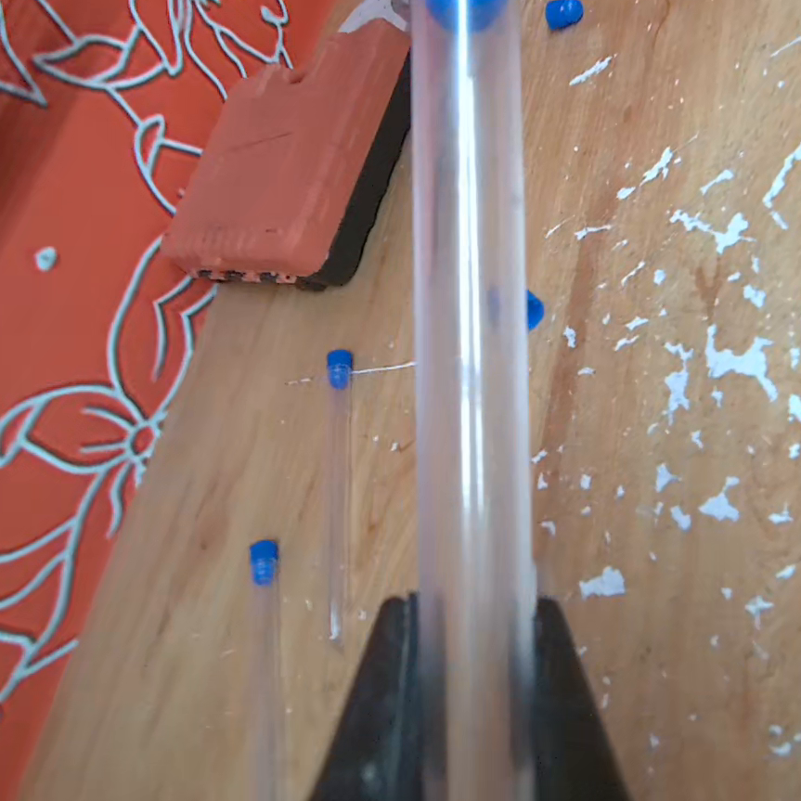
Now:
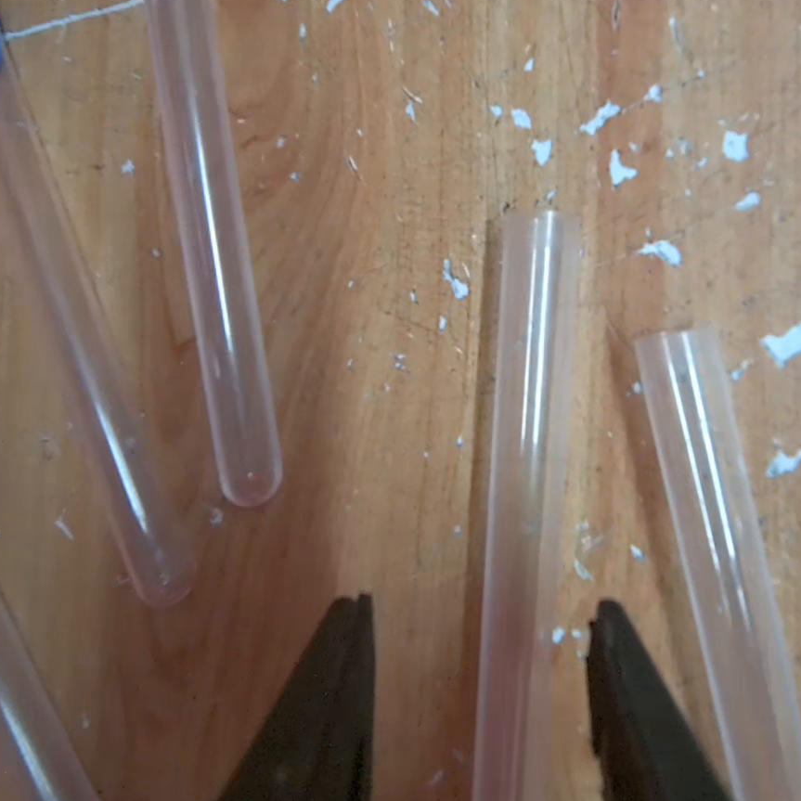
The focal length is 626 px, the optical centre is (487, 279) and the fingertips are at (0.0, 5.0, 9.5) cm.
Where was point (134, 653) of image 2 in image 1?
[314, 677]
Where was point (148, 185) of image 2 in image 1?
[381, 448]
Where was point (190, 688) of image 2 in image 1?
[330, 704]
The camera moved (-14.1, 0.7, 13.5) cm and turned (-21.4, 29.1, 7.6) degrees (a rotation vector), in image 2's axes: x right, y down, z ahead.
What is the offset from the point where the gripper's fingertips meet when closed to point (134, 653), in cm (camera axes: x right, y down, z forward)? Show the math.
Match in image 1: (314, 677)
Lens distortion: small, but non-square pixels can throw off triangulation
Depth ≈ 15.7 cm
Right of the camera ≈ -8.9 cm
Down from the camera ≈ 8.8 cm
Offset = (right, down, depth) - fingertips = (-8.9, 8.8, 15.7) - (0.0, 5.0, 9.5) = (-8.9, 3.8, 6.2) cm
Would closing now pinch that exact spot? no
